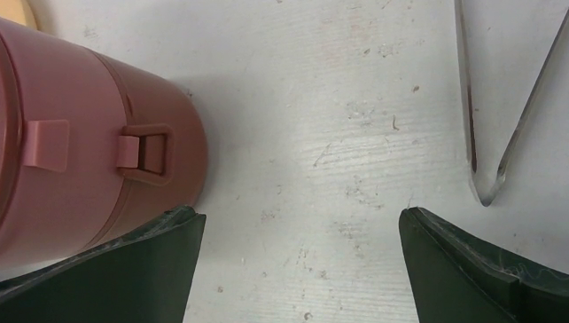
What's the distance to the spot at 414,319 from the camera position, in cm? Number only.
25.7

What's the depth of the spot at 71,207 in this frame, in cm? Number only.
20.7

Checking: how far is the spot at 205,163 from my camera right now, in cm? Number only.
32.1

Which of the spot at 14,56 or the spot at 287,163 is the shorter distance from the camera?
spot at 14,56

Distance, the spot at 329,47 to the spot at 205,163, in cm? Number only.
13.6

